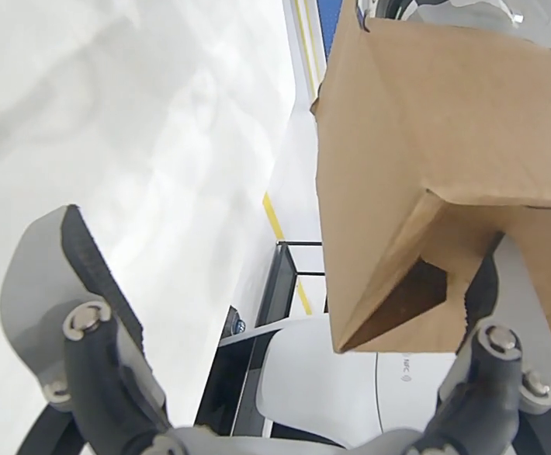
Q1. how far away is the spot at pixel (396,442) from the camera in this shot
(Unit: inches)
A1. 2.4 inches.

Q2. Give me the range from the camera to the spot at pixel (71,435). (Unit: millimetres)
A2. 81 millimetres.

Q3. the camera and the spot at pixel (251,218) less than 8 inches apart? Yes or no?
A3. No.

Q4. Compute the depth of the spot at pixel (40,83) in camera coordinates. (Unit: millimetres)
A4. 193 millimetres.

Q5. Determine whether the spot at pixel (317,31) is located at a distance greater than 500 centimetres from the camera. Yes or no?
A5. No.

